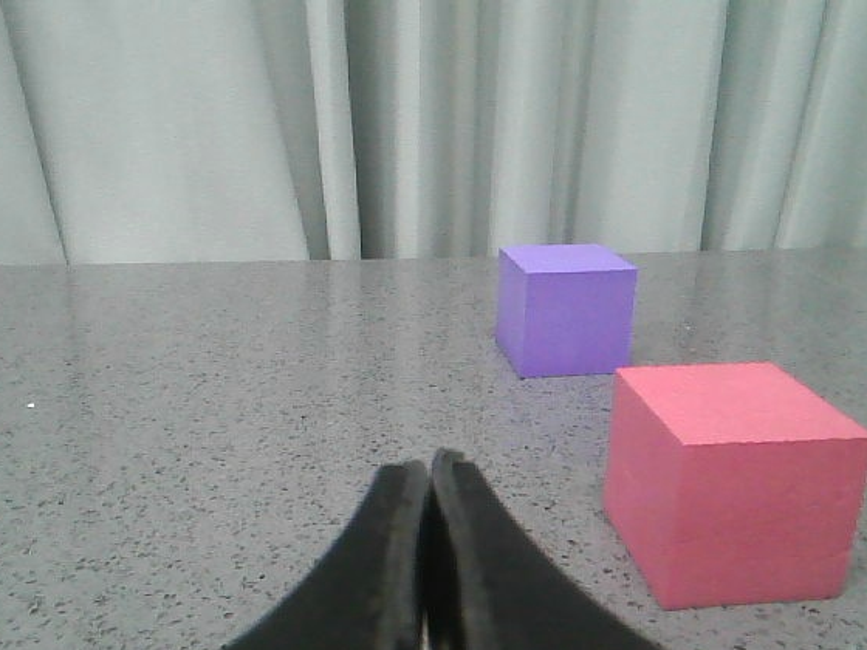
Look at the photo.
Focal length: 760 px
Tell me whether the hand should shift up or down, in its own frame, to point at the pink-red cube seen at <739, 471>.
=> down
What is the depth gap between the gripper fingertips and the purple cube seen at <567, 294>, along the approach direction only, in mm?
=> 288
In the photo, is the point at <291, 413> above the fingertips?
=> yes
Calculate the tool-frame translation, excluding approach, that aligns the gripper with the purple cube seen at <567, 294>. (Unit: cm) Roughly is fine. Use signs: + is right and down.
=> 8, 5
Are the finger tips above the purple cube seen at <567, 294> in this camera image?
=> no
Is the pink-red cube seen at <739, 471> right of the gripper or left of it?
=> right
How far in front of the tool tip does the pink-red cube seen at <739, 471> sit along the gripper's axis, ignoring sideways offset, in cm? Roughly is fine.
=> 10
